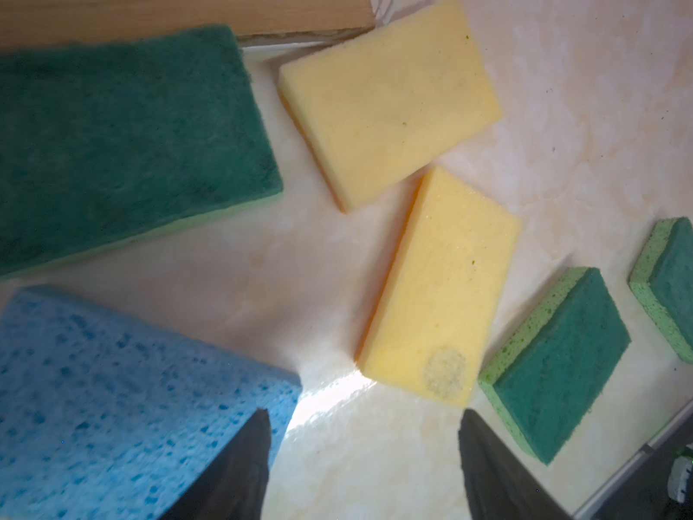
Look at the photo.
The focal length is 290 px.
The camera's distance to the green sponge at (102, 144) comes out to 0.116 m.
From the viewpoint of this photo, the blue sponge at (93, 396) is 0.122 m away.
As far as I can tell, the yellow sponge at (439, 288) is 0.158 m from the camera.
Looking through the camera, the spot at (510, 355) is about 0.185 m away.
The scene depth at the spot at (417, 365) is 0.155 m.
